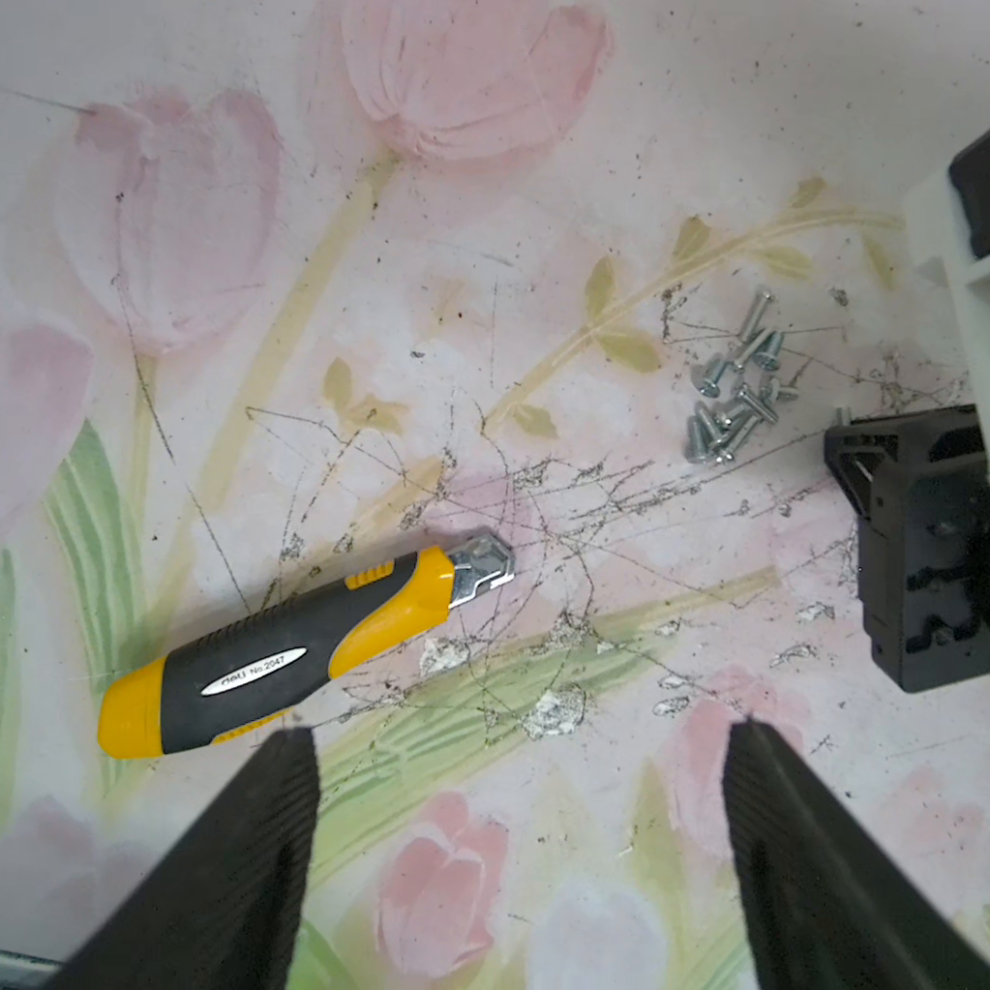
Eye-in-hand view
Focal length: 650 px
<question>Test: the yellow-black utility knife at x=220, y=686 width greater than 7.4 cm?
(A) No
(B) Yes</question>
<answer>A</answer>
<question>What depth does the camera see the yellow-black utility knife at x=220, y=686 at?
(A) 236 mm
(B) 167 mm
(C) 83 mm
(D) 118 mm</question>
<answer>A</answer>
